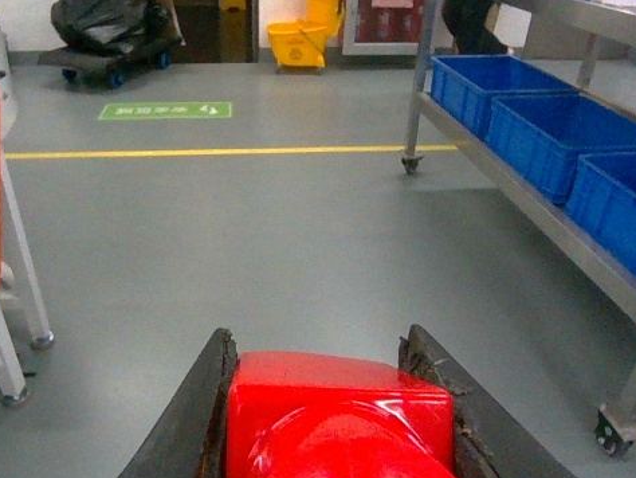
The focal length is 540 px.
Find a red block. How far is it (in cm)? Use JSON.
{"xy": [342, 442], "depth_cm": 6.6}
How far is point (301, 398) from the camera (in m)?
0.08
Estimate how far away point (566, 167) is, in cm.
139.9
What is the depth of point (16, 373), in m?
1.33
